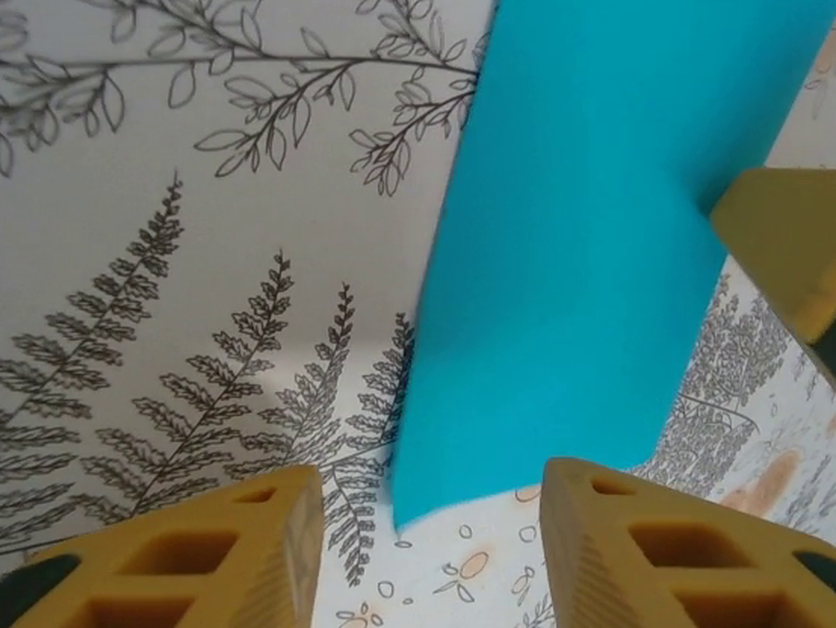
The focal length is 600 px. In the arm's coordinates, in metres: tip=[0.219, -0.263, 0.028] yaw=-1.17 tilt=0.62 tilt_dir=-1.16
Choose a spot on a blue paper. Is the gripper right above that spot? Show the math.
Blue paper: at (659, 29)
Going straight down, the gripper lands at: (369, 424)
Error right in the picture ~ 0.065 m
Error up in the picture ~ 0.064 m
Picture right, in the arm's axes = (cos(yaw), sin(yaw)) = (cos(-1.17), sin(-1.17)) = (0.390, -0.921)
Picture up, in the arm's axes = (-sin(yaw), cos(yaw)) = (0.921, 0.390)
Move = error right * picture right + error up * picture up = 0.065 * (0.390, -0.921) + 0.064 * (0.921, 0.390) = (0.084, -0.035) m
New position = tip + move = (0.219, -0.263) + (0.084, -0.035) = (0.303, -0.298) m
Distance to move = sqrt(0.084**2 + (-0.035)**2) = 0.091 m
Lined up (within 0.02 m)? 0.091 >= 0.02, so no
